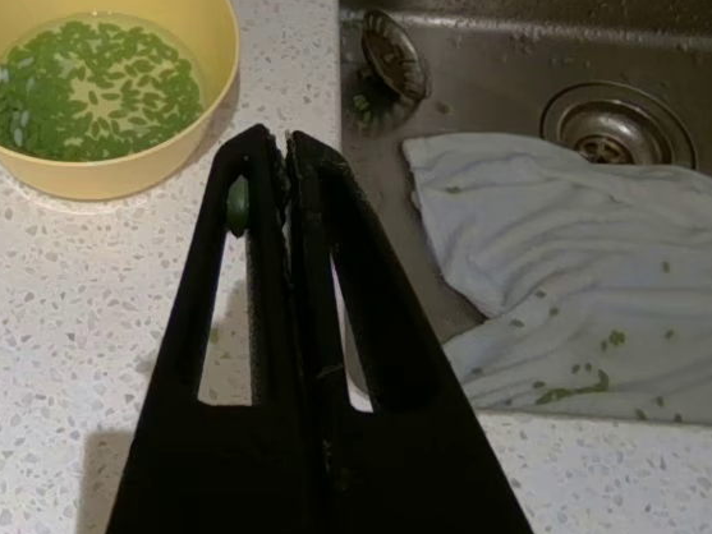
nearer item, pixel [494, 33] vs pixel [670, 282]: Pixel [670, 282]
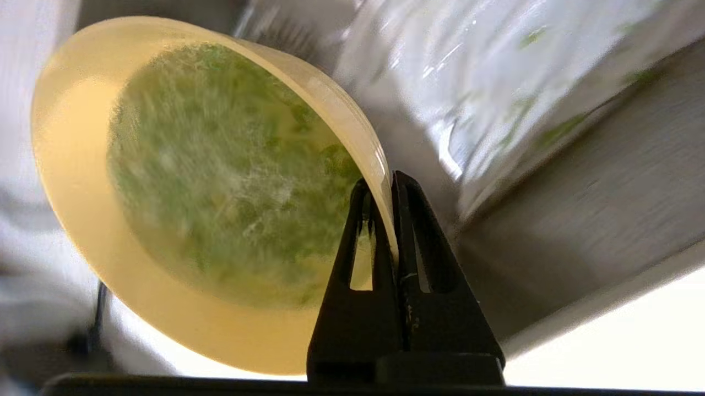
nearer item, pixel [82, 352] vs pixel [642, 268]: Pixel [642, 268]
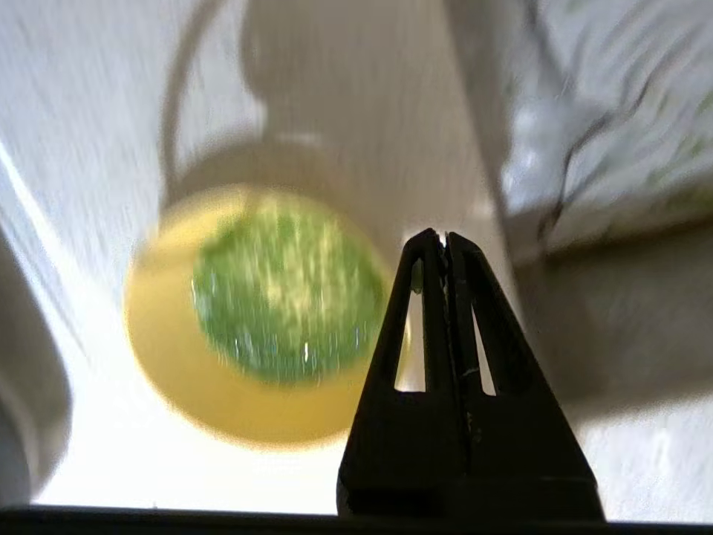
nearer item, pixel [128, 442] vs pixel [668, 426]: Pixel [668, 426]
